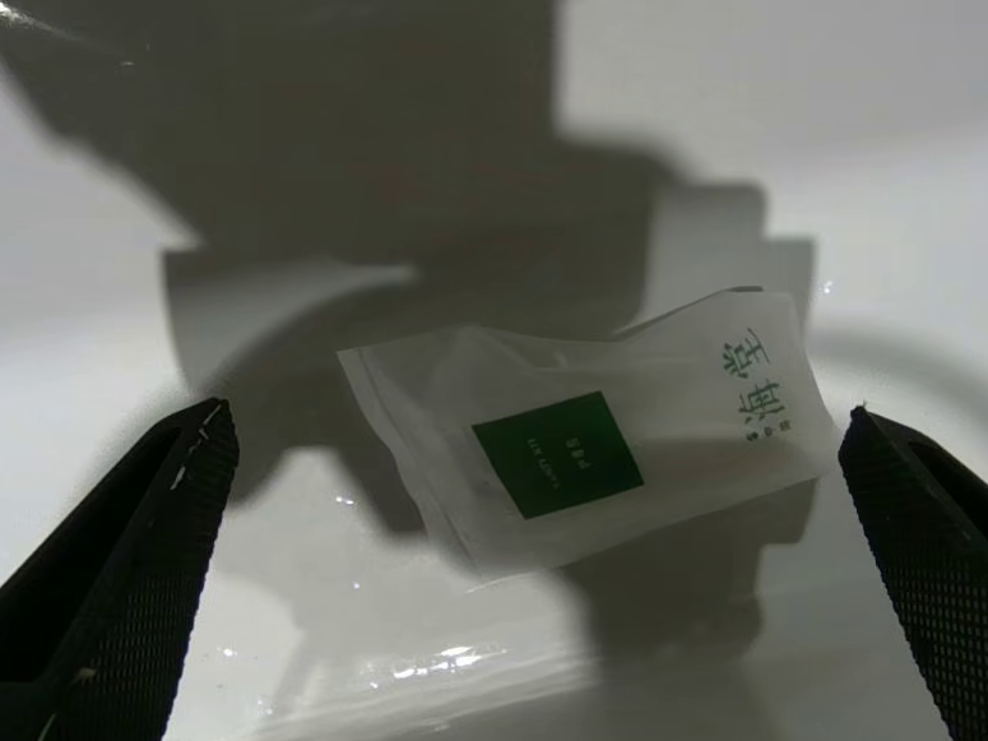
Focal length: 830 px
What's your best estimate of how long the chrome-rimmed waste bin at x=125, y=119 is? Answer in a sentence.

I don't see the chrome-rimmed waste bin anywhere in the frame.

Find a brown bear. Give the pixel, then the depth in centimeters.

I can't find the brown bear in this picture.

